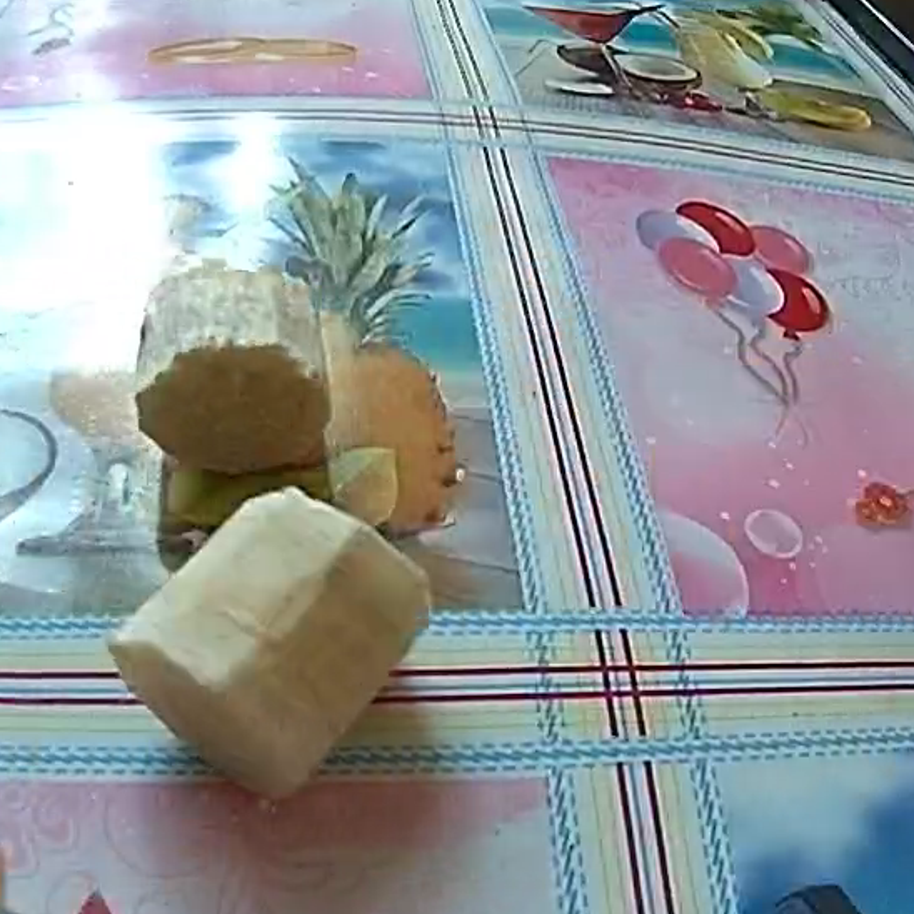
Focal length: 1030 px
1. open gripper how much for the pale fruit chunk near (274, 636)? No need to be exact.
3 centimeters
